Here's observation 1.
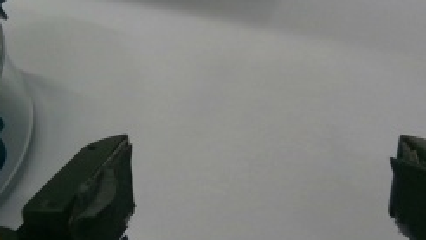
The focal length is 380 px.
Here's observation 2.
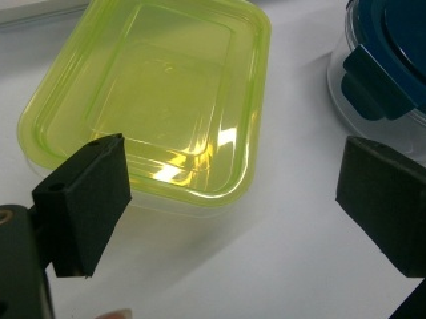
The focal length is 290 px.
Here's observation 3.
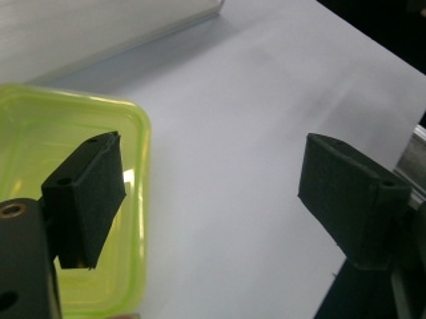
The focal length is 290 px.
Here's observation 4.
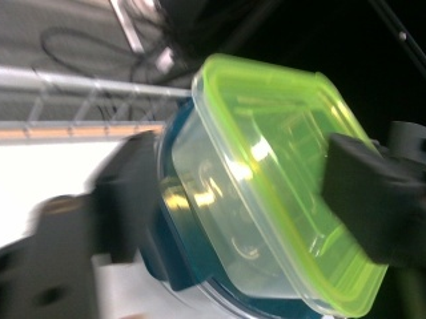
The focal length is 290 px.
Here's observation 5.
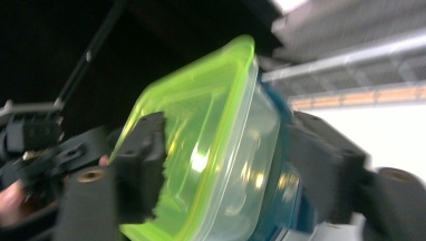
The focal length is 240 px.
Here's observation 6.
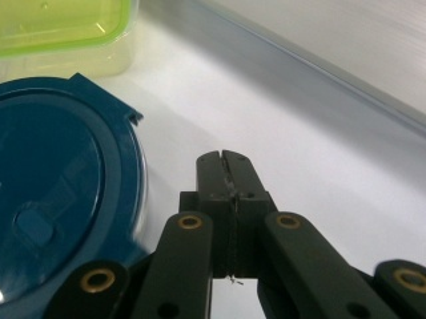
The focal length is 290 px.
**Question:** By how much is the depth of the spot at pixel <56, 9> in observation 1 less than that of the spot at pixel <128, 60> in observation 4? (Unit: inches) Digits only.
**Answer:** 52.1

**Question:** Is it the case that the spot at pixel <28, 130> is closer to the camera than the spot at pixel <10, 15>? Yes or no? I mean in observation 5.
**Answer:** Yes.

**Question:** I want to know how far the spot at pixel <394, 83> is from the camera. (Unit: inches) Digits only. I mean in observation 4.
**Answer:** 47.0

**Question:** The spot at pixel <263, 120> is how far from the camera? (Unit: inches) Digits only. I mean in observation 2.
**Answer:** 8.6

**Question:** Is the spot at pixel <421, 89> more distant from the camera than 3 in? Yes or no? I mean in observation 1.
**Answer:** Yes.

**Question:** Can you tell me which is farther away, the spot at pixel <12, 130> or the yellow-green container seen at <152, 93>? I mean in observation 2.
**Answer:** yellow-green container seen at <152, 93>

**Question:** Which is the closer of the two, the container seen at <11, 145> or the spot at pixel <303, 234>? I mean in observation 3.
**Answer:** container seen at <11, 145>

